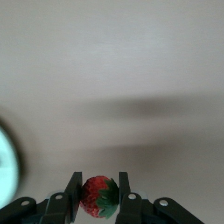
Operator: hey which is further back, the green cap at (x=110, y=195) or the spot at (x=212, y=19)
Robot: the spot at (x=212, y=19)
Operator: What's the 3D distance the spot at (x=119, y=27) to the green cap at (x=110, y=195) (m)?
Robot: 0.206 m
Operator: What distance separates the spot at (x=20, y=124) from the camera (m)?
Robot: 0.289 m
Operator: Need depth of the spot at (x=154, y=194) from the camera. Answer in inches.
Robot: 11.1 in
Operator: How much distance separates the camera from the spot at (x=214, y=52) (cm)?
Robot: 23.5 cm
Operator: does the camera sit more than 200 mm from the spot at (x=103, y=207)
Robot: no
